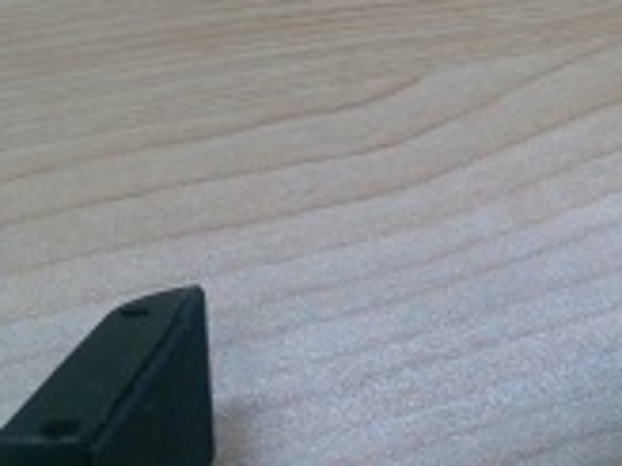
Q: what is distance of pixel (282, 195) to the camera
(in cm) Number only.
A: 13.2
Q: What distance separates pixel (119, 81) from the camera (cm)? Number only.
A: 14.7
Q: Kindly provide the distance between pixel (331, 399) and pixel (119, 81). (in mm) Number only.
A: 69
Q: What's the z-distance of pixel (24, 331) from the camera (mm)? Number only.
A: 122
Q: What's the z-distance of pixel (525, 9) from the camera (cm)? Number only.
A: 15.3
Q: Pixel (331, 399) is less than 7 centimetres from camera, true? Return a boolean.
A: false
